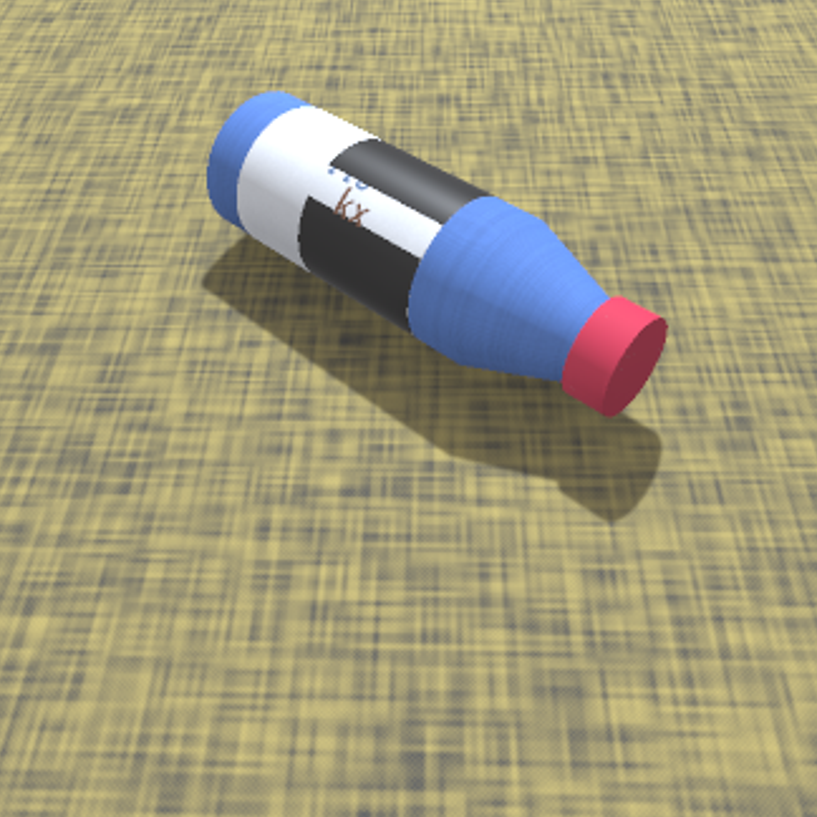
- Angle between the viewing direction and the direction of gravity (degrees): 42
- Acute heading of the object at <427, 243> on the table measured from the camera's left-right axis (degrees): 42
